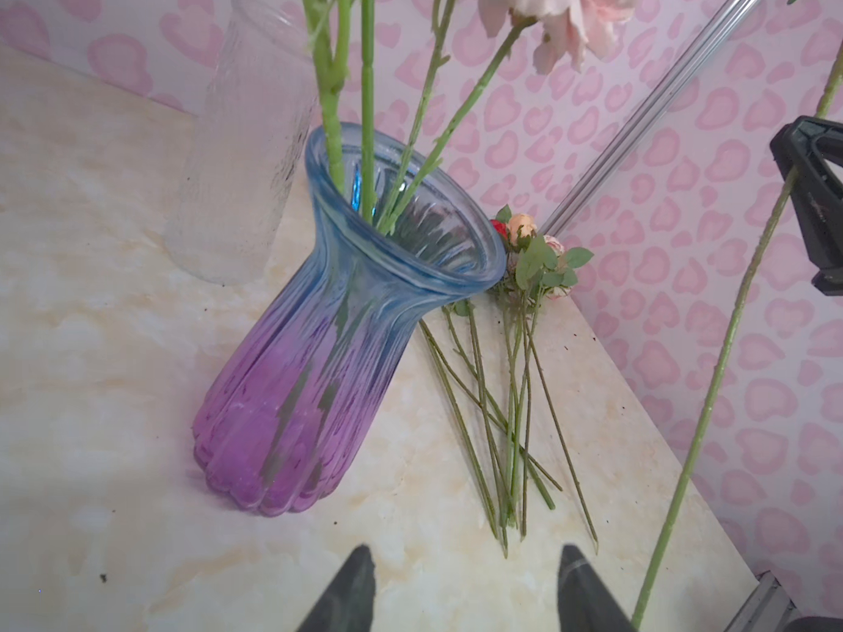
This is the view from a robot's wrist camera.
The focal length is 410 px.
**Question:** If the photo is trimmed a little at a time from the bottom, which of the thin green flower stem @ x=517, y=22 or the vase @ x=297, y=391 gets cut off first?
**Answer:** the vase

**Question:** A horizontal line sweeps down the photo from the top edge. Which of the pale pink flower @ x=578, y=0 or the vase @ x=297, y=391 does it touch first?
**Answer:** the pale pink flower

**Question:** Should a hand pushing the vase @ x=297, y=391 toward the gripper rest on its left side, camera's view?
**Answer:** yes

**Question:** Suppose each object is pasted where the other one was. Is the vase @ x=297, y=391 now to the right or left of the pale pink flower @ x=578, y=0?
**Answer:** right

